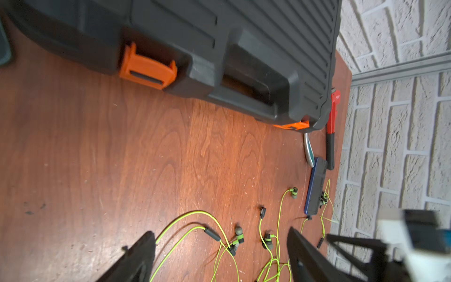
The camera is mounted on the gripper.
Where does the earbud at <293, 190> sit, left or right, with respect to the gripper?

Right

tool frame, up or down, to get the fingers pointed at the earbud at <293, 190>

Down

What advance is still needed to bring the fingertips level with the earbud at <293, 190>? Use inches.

8.4 inches

